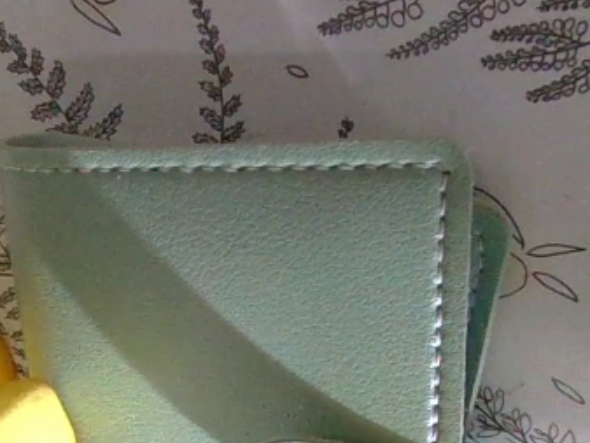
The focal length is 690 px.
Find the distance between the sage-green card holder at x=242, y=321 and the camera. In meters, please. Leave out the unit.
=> 0.099
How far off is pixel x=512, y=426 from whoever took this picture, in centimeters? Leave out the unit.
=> 10.8
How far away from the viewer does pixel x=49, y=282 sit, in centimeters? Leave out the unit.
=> 10.7
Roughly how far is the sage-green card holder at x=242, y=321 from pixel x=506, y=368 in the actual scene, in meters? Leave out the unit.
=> 0.041
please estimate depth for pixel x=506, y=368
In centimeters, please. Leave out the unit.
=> 10.5
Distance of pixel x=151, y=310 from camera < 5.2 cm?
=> No.
